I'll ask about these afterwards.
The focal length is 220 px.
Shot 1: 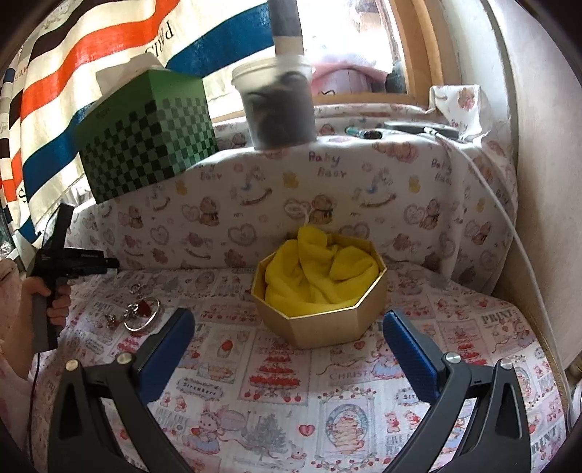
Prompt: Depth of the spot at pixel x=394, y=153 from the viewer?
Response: It's roughly 18.7 centimetres from the lens.

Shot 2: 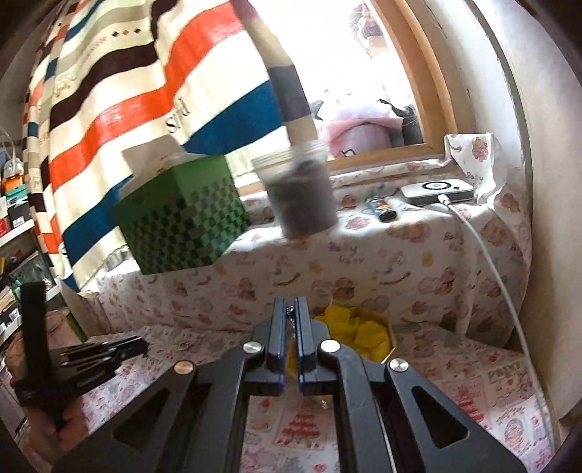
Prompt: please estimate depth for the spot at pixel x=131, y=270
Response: 38.4 centimetres from the camera.

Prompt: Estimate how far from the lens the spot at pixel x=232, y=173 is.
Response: Close to 34.1 centimetres.

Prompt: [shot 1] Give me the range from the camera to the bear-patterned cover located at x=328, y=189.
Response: It's about 21.8 centimetres away.

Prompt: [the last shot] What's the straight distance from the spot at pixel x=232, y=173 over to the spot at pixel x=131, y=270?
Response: roughly 29.7 centimetres

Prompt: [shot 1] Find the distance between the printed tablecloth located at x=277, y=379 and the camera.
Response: It's 15.1 centimetres away.

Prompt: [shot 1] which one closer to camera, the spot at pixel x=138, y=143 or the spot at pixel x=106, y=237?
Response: The spot at pixel x=138, y=143 is nearer.

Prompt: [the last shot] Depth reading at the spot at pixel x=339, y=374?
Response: The depth is 6.3 centimetres.

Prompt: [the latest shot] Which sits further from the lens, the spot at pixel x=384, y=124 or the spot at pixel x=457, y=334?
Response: The spot at pixel x=384, y=124, I'd say.

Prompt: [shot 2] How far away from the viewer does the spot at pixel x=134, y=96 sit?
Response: The camera is 26.8 centimetres from the spot at pixel x=134, y=96.

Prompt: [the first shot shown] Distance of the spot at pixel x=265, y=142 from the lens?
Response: I'd estimate 22.2 centimetres.

